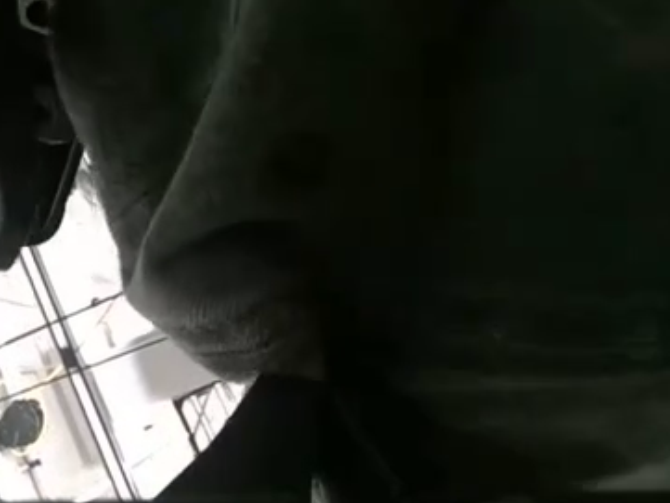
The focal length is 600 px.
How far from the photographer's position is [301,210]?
0.107 meters

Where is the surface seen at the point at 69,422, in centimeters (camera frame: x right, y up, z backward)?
(-156.2, -101.0, -333.7)

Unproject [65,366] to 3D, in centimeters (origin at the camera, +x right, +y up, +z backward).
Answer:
(-159.0, -68.3, -335.6)

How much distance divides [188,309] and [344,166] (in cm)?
3.8

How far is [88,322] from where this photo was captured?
3412mm

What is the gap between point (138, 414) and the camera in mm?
3473

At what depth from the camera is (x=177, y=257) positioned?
0.352ft

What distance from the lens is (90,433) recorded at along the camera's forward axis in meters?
3.373

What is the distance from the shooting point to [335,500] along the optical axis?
0.280ft

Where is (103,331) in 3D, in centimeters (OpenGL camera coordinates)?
(-139.2, -48.0, -344.5)

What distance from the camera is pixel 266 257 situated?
0.109m

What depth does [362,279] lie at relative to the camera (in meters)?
0.115

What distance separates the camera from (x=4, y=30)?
92 millimetres

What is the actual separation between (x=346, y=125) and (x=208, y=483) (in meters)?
0.065

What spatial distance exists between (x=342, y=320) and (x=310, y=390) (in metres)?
0.031
